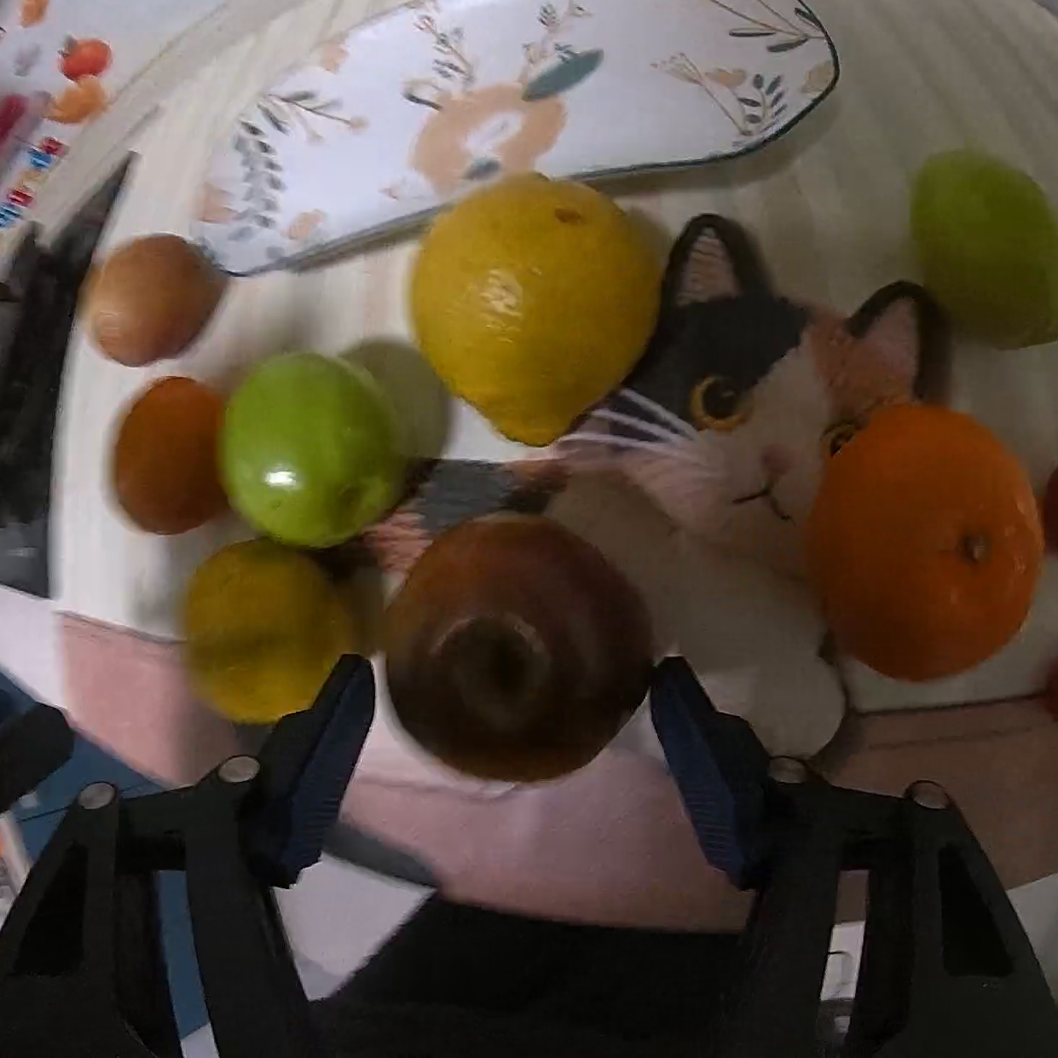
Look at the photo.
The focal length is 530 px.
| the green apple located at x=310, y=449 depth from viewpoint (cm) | 13 |
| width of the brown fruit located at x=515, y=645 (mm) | 57 |
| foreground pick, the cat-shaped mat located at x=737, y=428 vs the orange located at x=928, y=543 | orange |
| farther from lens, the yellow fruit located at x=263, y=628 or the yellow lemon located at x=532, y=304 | yellow fruit |
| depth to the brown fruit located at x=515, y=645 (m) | 0.09 |
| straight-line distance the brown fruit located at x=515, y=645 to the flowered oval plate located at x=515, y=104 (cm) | 19 |
